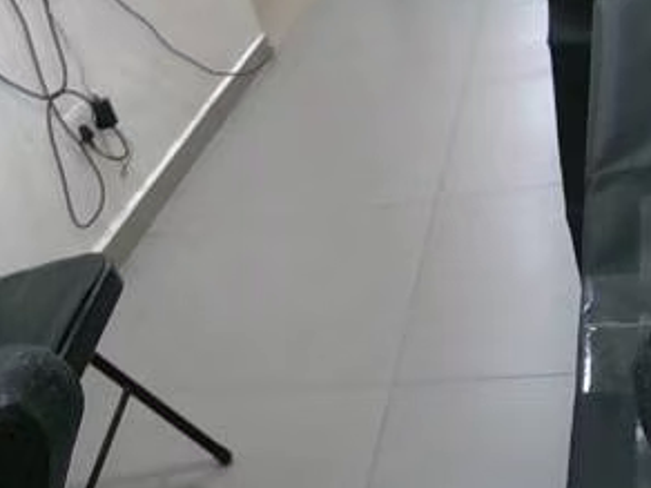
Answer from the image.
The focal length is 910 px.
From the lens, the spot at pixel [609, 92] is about 428 mm away.
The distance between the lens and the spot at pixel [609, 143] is 388 mm.
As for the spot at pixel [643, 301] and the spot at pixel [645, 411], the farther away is the spot at pixel [643, 301].
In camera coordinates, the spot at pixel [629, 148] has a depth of 379 mm.
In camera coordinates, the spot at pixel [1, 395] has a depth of 83 mm.
